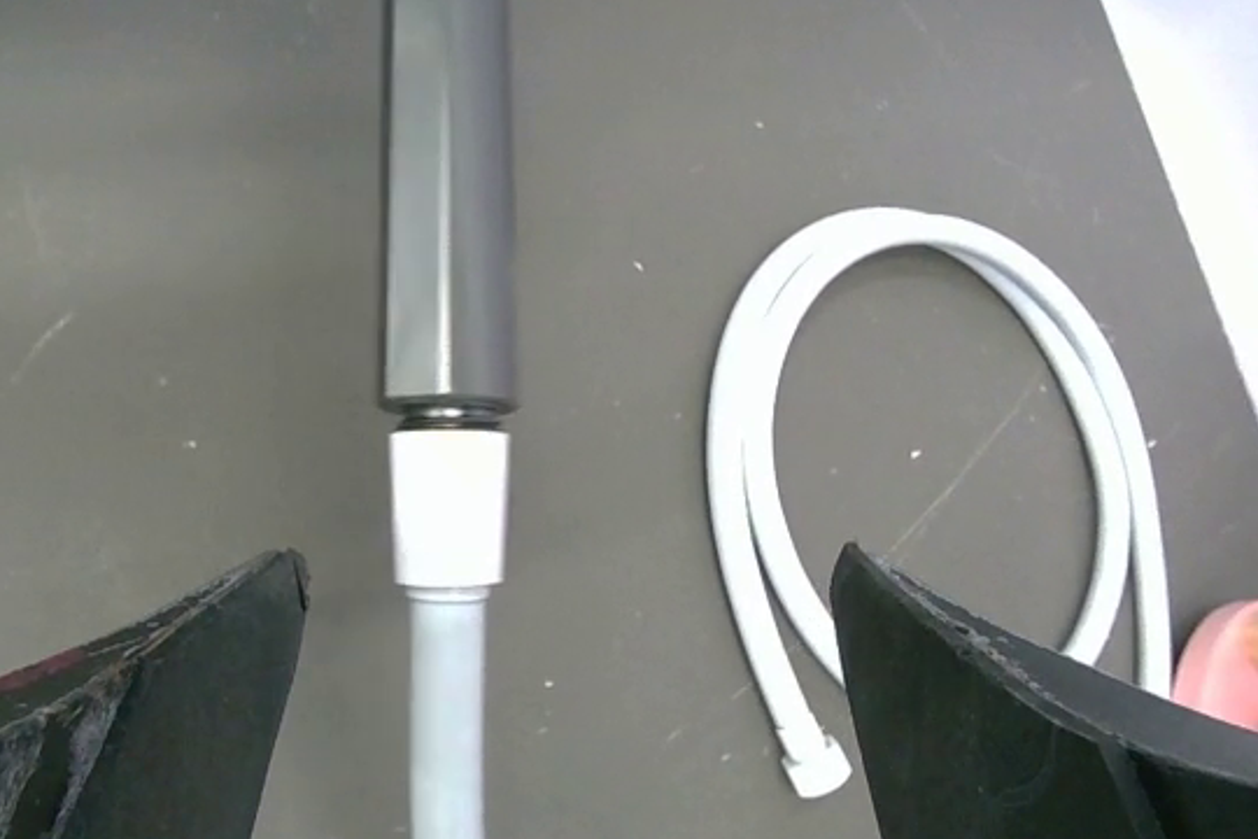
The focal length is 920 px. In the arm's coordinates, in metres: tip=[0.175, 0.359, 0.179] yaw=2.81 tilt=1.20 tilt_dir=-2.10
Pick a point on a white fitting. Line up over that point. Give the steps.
White fitting: pixel (448, 513)
Spot straight below the gripper: (336, 639)
Gap right in the picture ~ -0.015 m (measured parallel to the ground, though from here the point appears right of the landing spot)
Gap up in the picture ~ 0.012 m
Picture right, in the arm's axes = (cos(yaw), sin(yaw)) = (cos(2.81), sin(2.81)) = (-0.946, 0.326)
Picture up, in the arm's axes = (-sin(yaw), cos(yaw)) = (-0.326, -0.946)
Move = gap right * picture right + gap up * picture up = -0.015 * (-0.946, 0.326) + 0.012 * (-0.326, -0.946) = (0.010, -0.016) m
Target = tip + move = (0.175, 0.359) + (0.010, -0.016) = (0.185, 0.343) m
Length of the move = sqrt(0.010**2 + (-0.016)**2) = 0.019 m
Lined up before moving (within 0.02 m)? 0.019 < 0.02, so yes
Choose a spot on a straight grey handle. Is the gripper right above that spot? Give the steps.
Straight grey handle: pixel (448, 140)
Spot straight below the gripper: (336, 639)
Gap right in the picture ~ -0.024 m (measured parallel to the ground, though from here the point appears right of the landing spot)
Gap up in the picture ~ 0.078 m
Picture right, in the arm's axes = (cos(yaw), sin(yaw)) = (cos(2.81), sin(2.81)) = (-0.946, 0.326)
Picture up, in the arm's axes = (-sin(yaw), cos(yaw)) = (-0.326, -0.946)
Move = gap right * picture right + gap up * picture up = -0.024 * (-0.946, 0.326) + 0.078 * (-0.326, -0.946) = (-0.003, -0.082) m
Target = tip + move = (0.175, 0.359) + (-0.003, -0.082) = (0.172, 0.277) m
Length of the move = sqrt((-0.003)**2 + (-0.082)**2) = 0.082 m
Lined up (within 0.02 m)? 0.082 >= 0.02, so no
